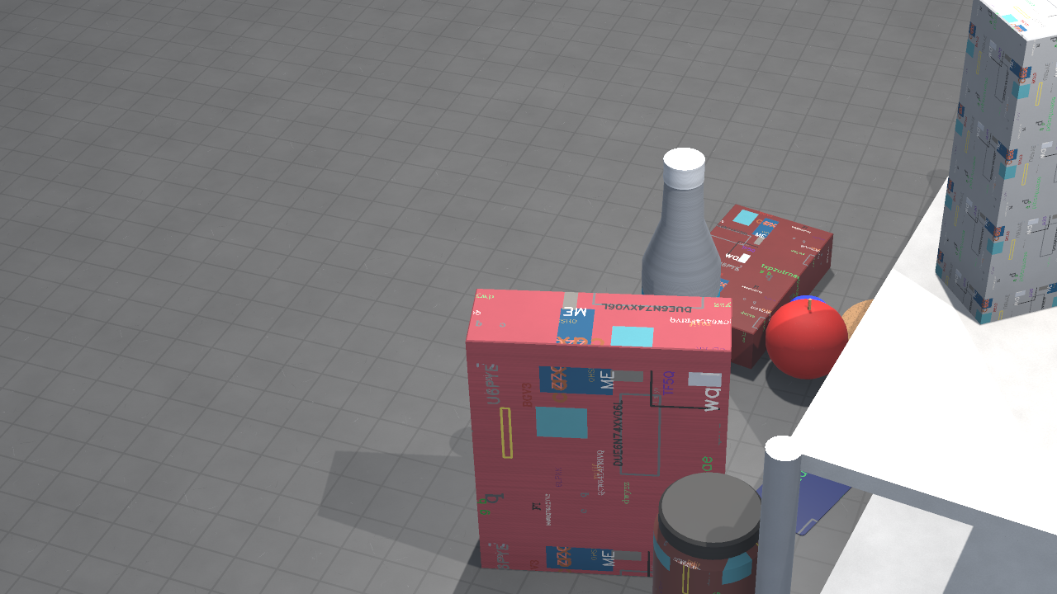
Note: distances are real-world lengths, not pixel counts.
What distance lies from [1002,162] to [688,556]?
0.304 meters

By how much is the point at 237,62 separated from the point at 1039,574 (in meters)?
1.031

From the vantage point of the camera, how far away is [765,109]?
1.731 m

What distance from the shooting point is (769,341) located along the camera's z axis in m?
1.381

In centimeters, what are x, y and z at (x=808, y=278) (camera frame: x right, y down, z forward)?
(24.0, -1.6, 146.9)

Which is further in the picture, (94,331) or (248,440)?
(94,331)

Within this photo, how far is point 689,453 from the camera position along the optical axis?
45.40 inches

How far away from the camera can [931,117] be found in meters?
1.709

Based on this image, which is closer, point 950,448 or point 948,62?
point 950,448

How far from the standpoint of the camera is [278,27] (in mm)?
1901

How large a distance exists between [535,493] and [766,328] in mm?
298

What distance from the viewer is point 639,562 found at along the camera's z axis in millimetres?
1222

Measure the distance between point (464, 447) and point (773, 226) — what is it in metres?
0.358

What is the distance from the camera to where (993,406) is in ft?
3.314

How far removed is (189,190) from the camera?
1649 mm

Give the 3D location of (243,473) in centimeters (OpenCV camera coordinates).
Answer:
(-22.2, 13.7, 133.2)

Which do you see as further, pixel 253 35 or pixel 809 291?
pixel 253 35
